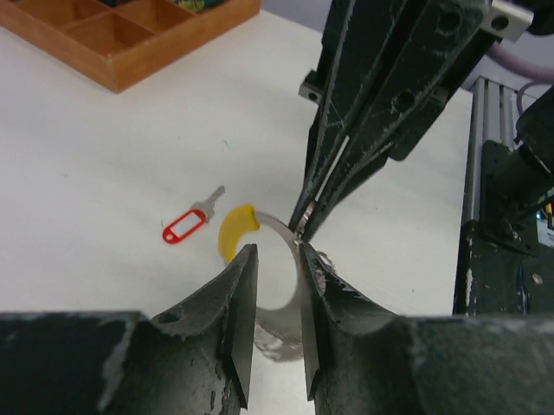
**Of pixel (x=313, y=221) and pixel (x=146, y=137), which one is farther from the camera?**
pixel (x=146, y=137)

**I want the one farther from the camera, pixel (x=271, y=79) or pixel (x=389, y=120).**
pixel (x=271, y=79)

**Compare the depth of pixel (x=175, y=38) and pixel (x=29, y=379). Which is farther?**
pixel (x=175, y=38)

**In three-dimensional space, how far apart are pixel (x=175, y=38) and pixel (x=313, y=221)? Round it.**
17 inches

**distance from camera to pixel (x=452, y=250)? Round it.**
15 inches

